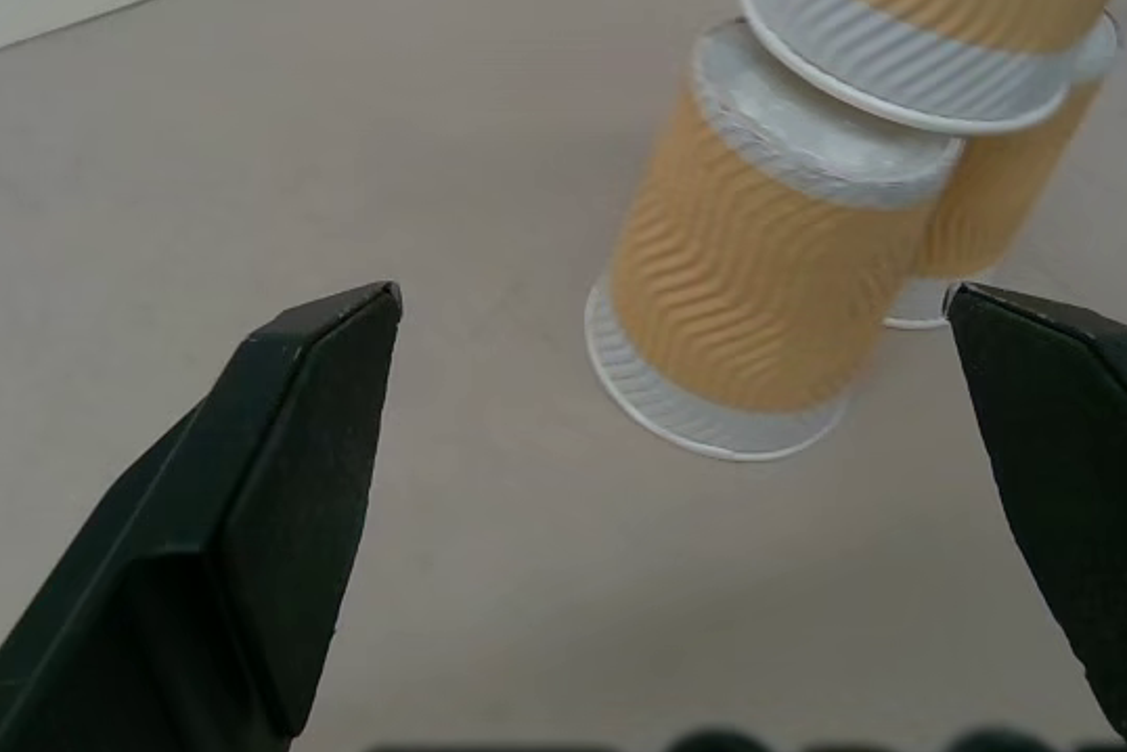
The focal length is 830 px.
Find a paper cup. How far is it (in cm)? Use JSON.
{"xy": [771, 235], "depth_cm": 15.4}
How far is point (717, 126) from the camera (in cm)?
15.2
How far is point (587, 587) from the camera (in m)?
0.170
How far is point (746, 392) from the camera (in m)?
0.182
